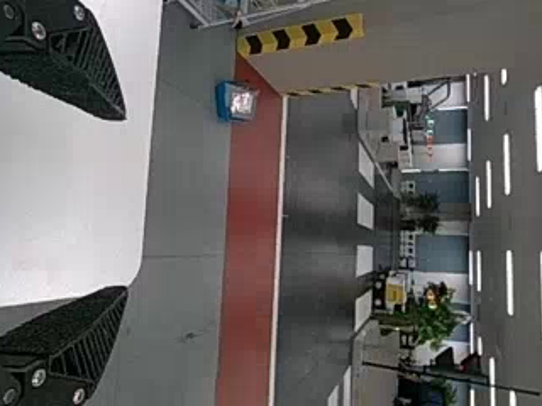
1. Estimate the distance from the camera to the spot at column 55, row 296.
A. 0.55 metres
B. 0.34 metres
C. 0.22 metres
B.
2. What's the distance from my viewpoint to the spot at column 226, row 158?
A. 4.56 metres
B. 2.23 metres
B.
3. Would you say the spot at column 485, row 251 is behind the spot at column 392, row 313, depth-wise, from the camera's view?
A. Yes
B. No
A.
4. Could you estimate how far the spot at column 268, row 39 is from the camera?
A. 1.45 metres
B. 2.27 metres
B.
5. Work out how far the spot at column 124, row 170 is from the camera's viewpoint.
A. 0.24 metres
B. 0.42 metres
B.
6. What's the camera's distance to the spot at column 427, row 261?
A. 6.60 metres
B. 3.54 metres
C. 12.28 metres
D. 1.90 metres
C.
